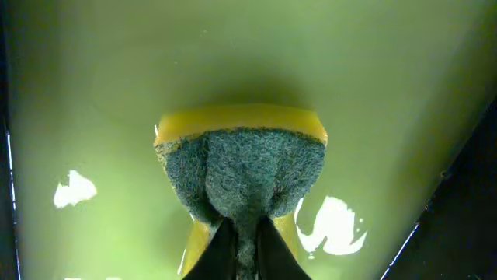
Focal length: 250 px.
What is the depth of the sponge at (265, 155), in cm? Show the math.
True size ≈ 5.8 cm
Endpoints: (189, 211), (318, 117)
Size in pixels = √((318 - 189)² + (211 - 117)²) = 160 px
Distance from the camera = focal length × true size / size in pixels = 250 × 5.8 / 160 = 9.1 cm
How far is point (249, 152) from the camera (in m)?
0.08
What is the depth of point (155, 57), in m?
0.09
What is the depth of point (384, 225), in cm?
11.4
